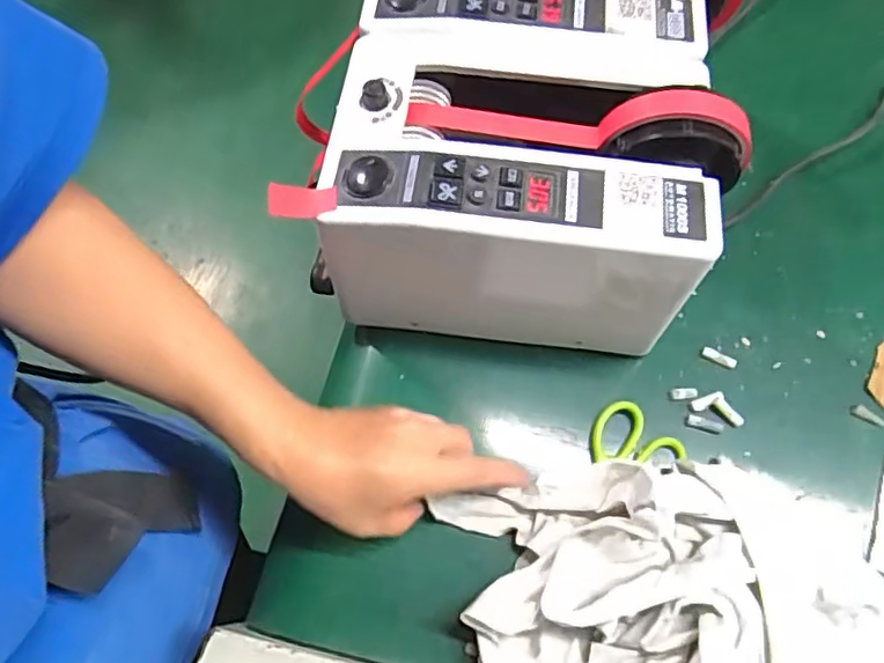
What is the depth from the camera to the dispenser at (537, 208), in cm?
41.8
